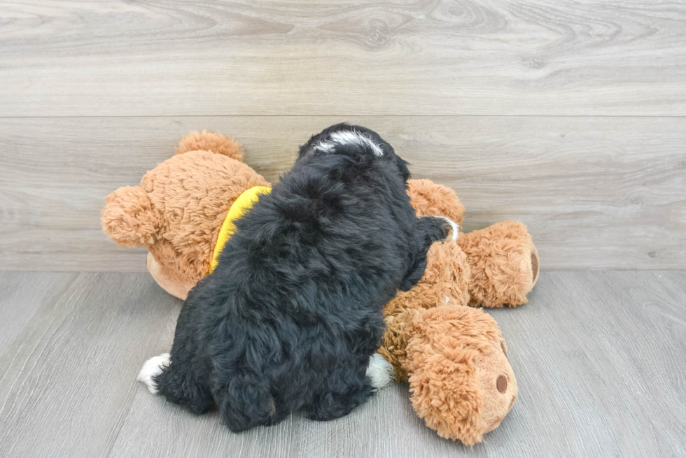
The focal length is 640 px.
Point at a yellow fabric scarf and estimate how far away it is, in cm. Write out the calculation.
Location: (234, 216)
Edge pixels: (209, 273), (257, 186)
Size in pixels = √((257 - 209)² + (273 - 186)²) = 99 px
True size ≈ 10.0 cm
Depth = focal length · true size / size in pixels = 640 · 10.0 / 99 = 64.6 cm
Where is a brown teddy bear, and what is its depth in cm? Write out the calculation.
Location: (414, 319)
Edge pixels: (116, 190), (505, 347)
Size in pixels = √((505 - 116)² + (347 - 190)²) = 419 px
True size ≈ 42.7 cm
Depth = focal length · true size / size in pixels = 640 · 42.7 / 419 = 65.2 cm
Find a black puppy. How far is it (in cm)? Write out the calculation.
Location: (302, 289)
Edge pixels: (201, 412), (397, 157)
Size in pixels = √((397 - 201)² + (412 - 157)²) = 322 px
True size ≈ 27.6 cm
Depth = focal length · true size / size in pixels = 640 · 27.6 / 322 = 54.9 cm
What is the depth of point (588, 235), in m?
0.799
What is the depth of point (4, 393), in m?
0.621
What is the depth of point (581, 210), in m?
0.783
